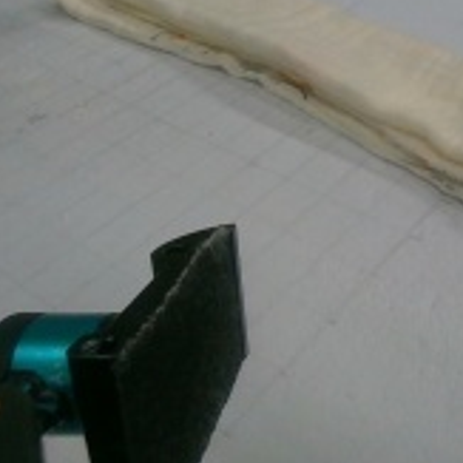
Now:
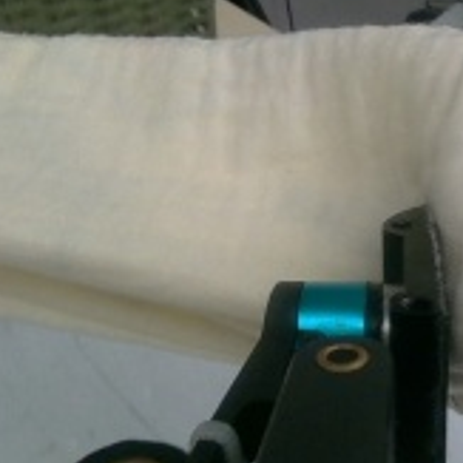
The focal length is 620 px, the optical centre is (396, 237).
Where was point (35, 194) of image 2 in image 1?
out of view
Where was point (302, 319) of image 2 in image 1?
on the gripper
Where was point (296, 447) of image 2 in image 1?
on the gripper
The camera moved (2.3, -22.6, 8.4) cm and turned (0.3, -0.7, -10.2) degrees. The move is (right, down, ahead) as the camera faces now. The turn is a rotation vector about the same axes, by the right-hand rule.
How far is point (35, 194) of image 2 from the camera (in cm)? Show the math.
Same point in image 1: out of view, so can't triangulate
Depth by eye ≈ 13.8 cm
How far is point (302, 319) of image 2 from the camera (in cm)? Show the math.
Same point in image 1: it moves with the camera, so can't triangulate
Depth by eye ≈ 7.8 cm
